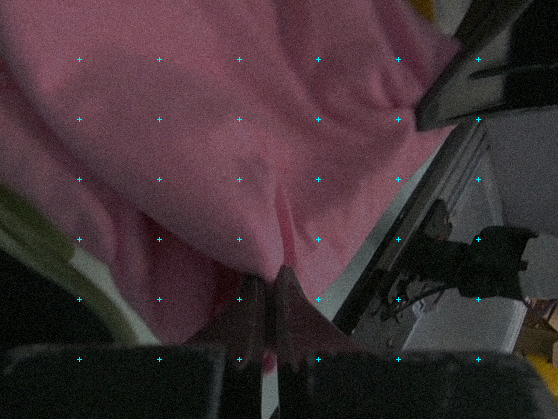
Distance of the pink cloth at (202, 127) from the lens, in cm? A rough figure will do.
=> 15 centimeters
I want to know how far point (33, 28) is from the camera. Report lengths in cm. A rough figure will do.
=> 13 centimeters
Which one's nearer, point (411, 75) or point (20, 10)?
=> point (20, 10)
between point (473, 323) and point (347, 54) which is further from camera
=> point (473, 323)
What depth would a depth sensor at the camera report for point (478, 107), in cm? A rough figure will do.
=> 22 centimeters
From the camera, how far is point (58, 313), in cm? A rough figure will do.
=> 19 centimeters
